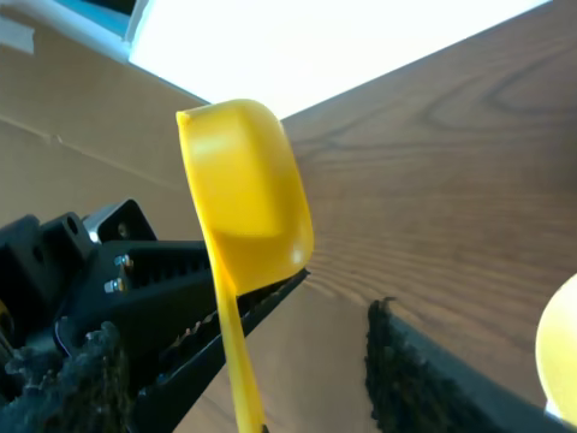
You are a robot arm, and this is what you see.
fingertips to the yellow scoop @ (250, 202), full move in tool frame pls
Right by 0.5 cm, then up by 3.0 cm, then forward by 2.6 cm
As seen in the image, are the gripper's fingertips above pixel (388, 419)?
Yes
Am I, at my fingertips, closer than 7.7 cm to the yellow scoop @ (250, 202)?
Yes
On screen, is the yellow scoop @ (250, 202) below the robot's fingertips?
No
